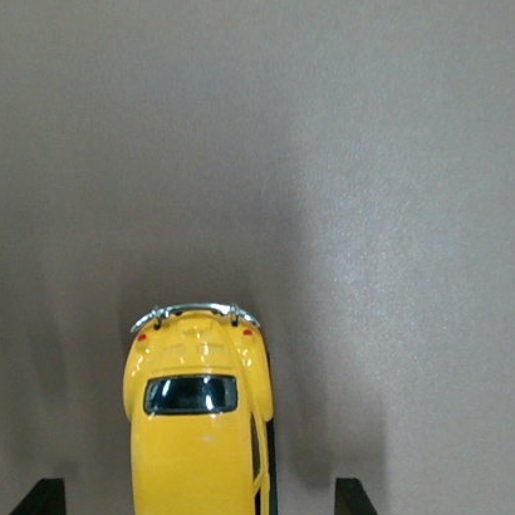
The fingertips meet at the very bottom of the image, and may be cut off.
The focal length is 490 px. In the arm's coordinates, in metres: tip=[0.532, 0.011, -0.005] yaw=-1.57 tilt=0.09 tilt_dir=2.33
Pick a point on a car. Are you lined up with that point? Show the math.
Car: at (200, 477)
Going straight down, the gripper lands at: (200, 491)
Error right in the picture: about 0.004 m
Error up in the picture: about 0.022 m
Picture right, in the arm's axes = (cos(yaw), sin(yaw)) = (cos(-1.57), sin(-1.57)) = (0.001, -1.000)
Picture up, in the arm's axes = (-sin(yaw), cos(yaw)) = (1.000, 0.001)
Move = error right * picture right + error up * picture up = 0.004 * (0.001, -1.000) + 0.022 * (1.000, 0.001) = (0.022, -0.004) m
New position = tip + move = (0.532, 0.011) + (0.022, -0.004) = (0.554, 0.007) m
Length of the move = sqrt(0.022^2 + (-0.004)^2) = 0.022 m
Lined up (within 0.02 m)? 0.022 >= 0.02, so no
